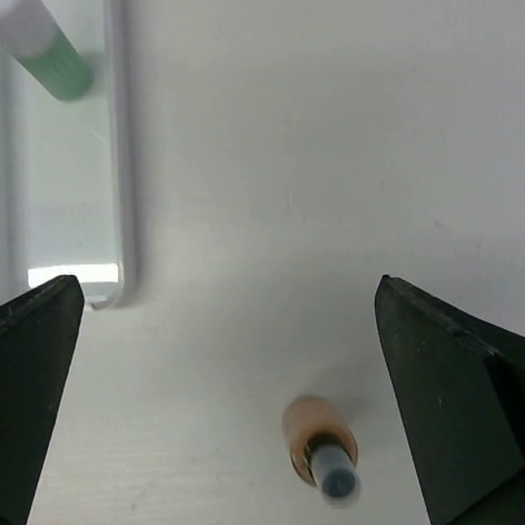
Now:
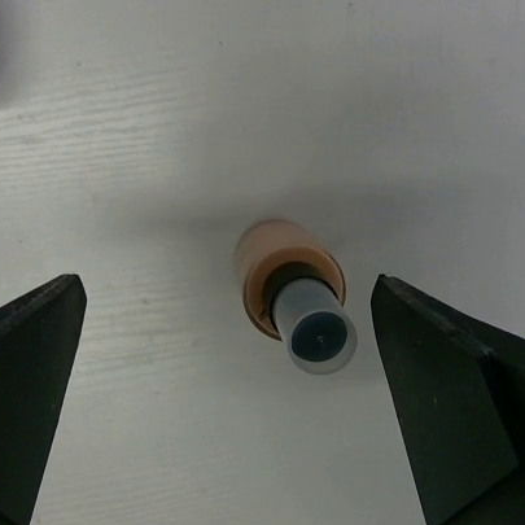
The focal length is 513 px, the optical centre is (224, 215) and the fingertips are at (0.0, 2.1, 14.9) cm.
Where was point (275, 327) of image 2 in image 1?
[311, 475]
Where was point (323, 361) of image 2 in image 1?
[342, 497]
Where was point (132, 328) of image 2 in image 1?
[206, 468]
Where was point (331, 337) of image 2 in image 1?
[347, 484]
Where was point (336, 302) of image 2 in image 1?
[350, 464]
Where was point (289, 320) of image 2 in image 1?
[321, 471]
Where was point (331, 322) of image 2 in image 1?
[347, 475]
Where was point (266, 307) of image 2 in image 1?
[306, 461]
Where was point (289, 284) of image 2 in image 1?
[322, 446]
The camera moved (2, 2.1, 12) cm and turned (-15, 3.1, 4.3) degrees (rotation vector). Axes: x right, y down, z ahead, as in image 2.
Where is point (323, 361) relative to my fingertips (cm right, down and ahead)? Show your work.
Match in image 1: (342, 497)
Lens distortion: small, but the point shifts too little to triangulate reliably
Depth by eye: about 13.7 cm
Right of the camera = (x - centre x) * depth / focal length = (323 - 224) * 13.7 / 513 = 2.6 cm
Down from the camera = (y - centre y) * depth / focal length = (361 - 215) * 13.7 / 513 = 3.9 cm
Offset = (right, down, depth) - fingertips = (2.6, 3.9, 13.7) - (0.0, 2.1, 14.9) = (2.6, 1.8, -1.2) cm
Between the fingers? maybe
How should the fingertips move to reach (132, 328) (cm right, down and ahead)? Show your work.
Match in image 1: (206, 468)
Lens distortion: small
Corrected for the turn = (206, 468) rotated by (15, -3.1, -4.3) degrees = (193, 319)
Shift in x = 193 - 132 = 61 px
Pixels from centre = 193 - 224 = -31 px
Depth = (focal length * move right - pixels from centre * move ahead) / shift = (513 * 2 - (-31) * 12) / 61 = (1026 - (-372)) / 61 = 1398 / 61 = 22.9 cm
Right of the camera = (x - centre x) * depth / focal length = (132 - 224) * 22.9 / 513 = -4.1 cm
Down from the camera = (y - centre y) * depth / focal length = (328 - 215) * 22.9 / 513 = 5.0 cm
Offset = (right, down, depth) - fingertips = (-4.1, 5.0, 22.9) - (0.0, 2.1, 14.9) = (-4.1, 2.9, 8.0) cm
Between the fingers? no
